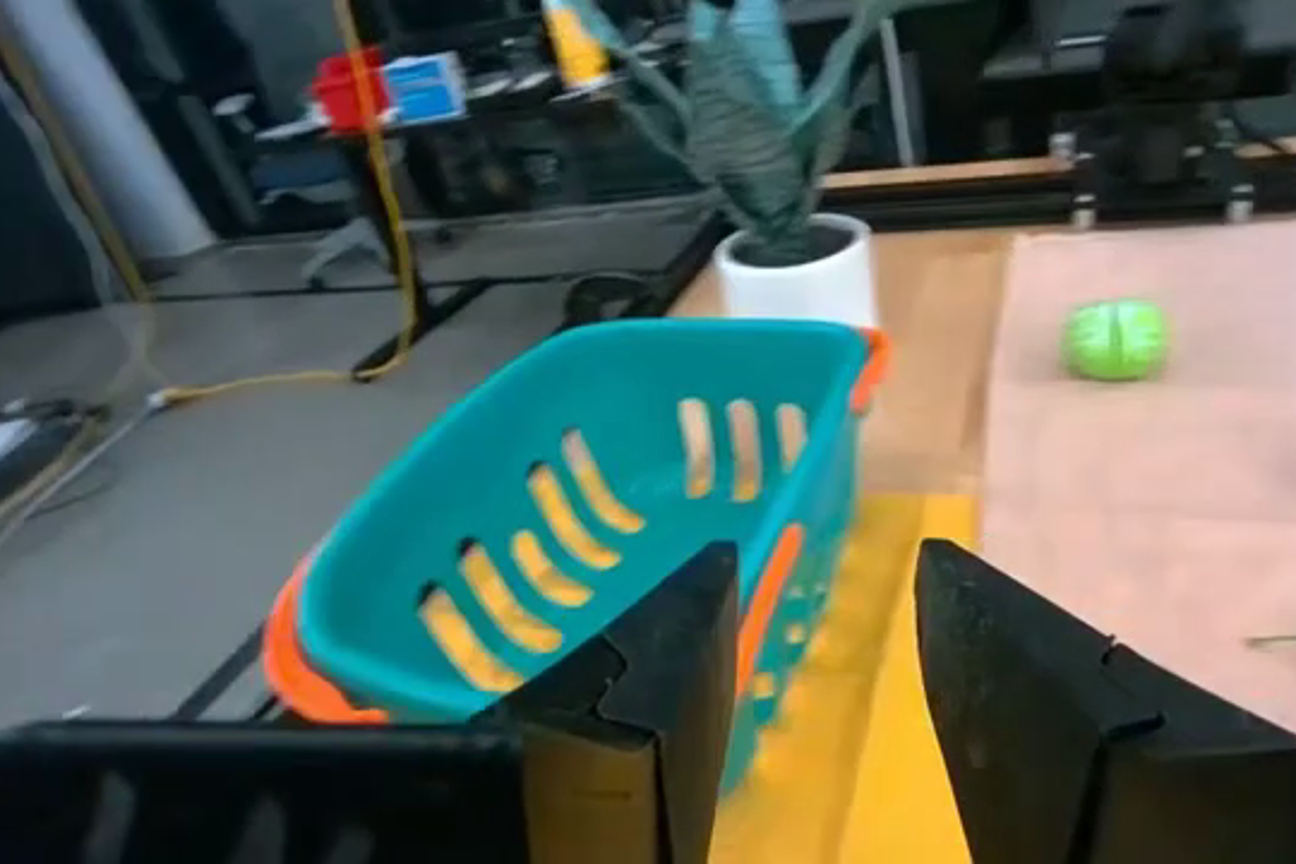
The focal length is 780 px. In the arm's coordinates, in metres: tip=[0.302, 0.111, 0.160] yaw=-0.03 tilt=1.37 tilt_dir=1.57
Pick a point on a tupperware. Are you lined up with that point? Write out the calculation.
Tupperware: at (586, 541)
Spot straight below the gripper: below the image
Offset right in the image: about -0.122 m
Offset up in the image: about 0.212 m
Image right, in the arm's axes = (cos(yaw), sin(yaw)) = (cos(-0.03), sin(-0.03)) = (1.000, -0.030)
Image up, in the arm's axes = (-sin(yaw), cos(yaw)) = (0.030, 1.000)
Move = offset right * image right + offset up * image up = -0.122 * (1.000, -0.030) + 0.212 * (0.030, 1.000) = (-0.116, 0.216) m
Goal = tip + move = (0.302, 0.111) + (-0.116, 0.216) = (0.186, 0.327) m
Distance to move = sqrt((-0.116)^2 + 0.216^2) = 0.245 m
Lined up (within 0.02 m)? 0.245 >= 0.02, so no
